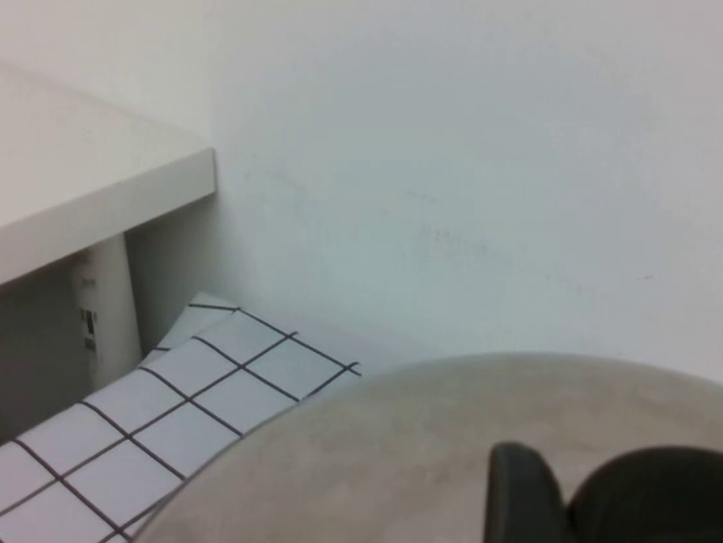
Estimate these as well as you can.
Checking the spot at x=8, y=70 against the spot at x=492, y=194, the one with less depth is the spot at x=492, y=194.
Of the two, the spot at x=704, y=335 and the spot at x=428, y=312, the farther is the spot at x=428, y=312.
In camera coordinates, the spot at x=553, y=287 has a depth of three hundred ninety-eight millimetres.
Of the spot at x=69, y=466 and the spot at x=266, y=30, the more remote from the camera is the spot at x=266, y=30.
